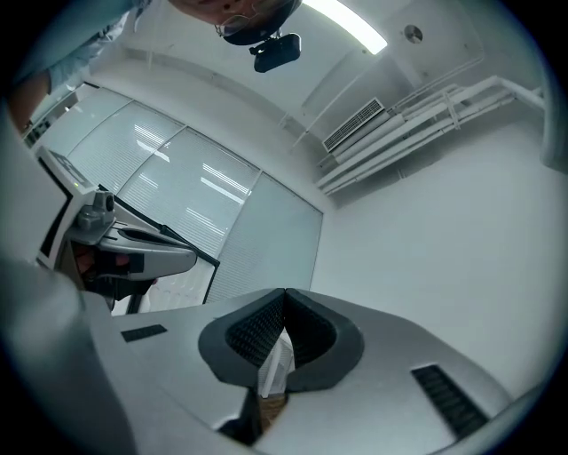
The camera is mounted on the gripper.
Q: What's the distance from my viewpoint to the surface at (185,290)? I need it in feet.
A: ~1.6 ft
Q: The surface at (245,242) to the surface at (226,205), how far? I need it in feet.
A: ~1.3 ft
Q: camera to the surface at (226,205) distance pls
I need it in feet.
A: ~4.2 ft
